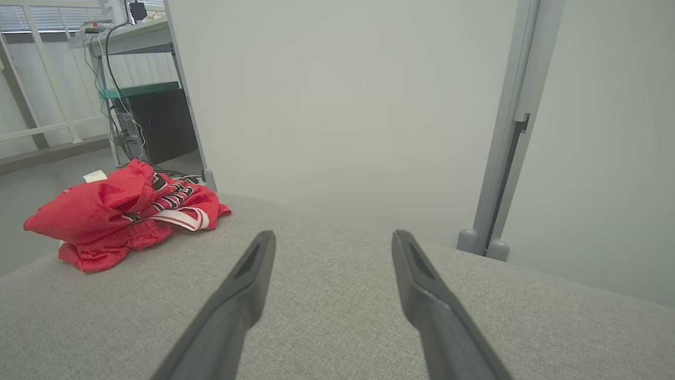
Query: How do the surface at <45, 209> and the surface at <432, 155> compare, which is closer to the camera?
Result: The surface at <45, 209> is closer.
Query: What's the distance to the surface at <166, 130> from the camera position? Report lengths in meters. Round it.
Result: 2.00m from the camera.
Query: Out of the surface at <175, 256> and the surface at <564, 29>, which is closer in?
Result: The surface at <175, 256> is in front.
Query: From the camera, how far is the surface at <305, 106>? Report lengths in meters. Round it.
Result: It's roughly 0.80m from the lens.
